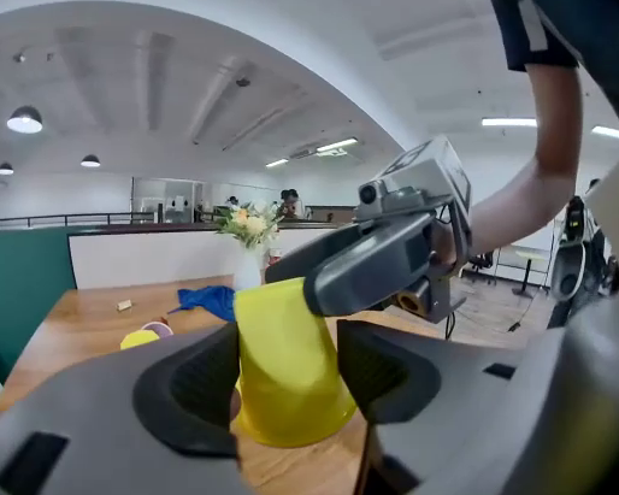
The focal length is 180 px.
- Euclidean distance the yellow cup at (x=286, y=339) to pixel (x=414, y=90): 159 inches
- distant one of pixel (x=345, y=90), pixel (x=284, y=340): pixel (x=345, y=90)
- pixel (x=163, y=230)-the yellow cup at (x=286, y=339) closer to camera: the yellow cup at (x=286, y=339)
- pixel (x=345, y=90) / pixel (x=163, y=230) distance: 68 inches
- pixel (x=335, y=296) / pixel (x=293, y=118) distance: 173 inches
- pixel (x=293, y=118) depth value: 135 inches
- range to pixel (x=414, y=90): 93 inches
